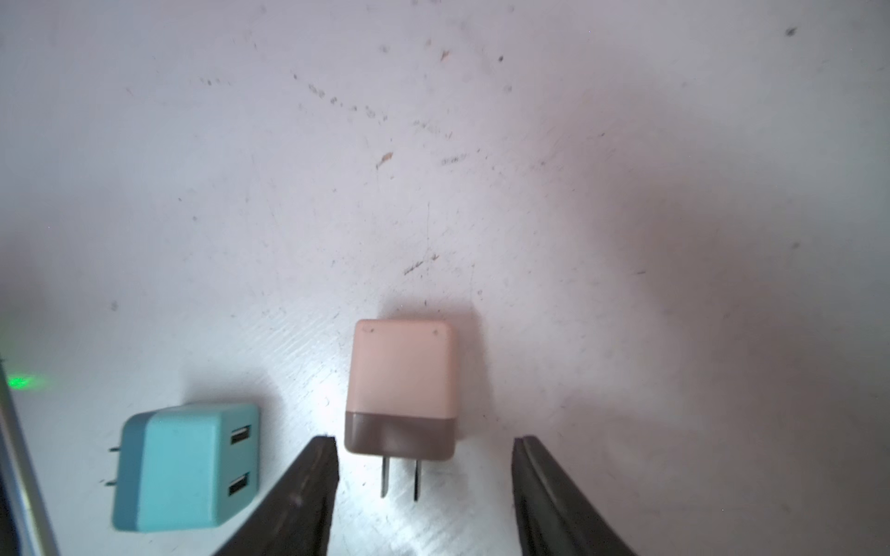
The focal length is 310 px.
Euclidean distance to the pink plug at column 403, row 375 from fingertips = 2.8 centimetres
